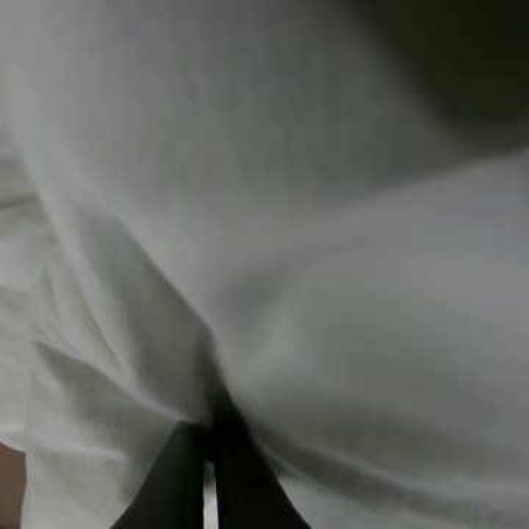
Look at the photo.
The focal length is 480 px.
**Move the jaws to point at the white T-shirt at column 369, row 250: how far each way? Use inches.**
1.0 in right, 1.5 in up

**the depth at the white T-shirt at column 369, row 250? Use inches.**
roughly 3.2 in

